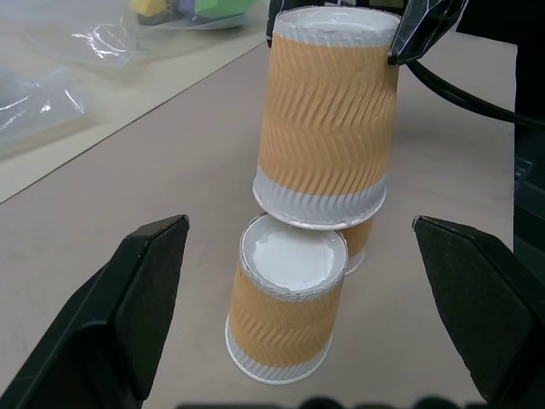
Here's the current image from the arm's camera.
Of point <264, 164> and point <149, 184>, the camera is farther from point <149, 184>.
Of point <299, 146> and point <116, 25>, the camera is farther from point <116, 25>.
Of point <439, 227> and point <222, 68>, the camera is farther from point <222, 68>.
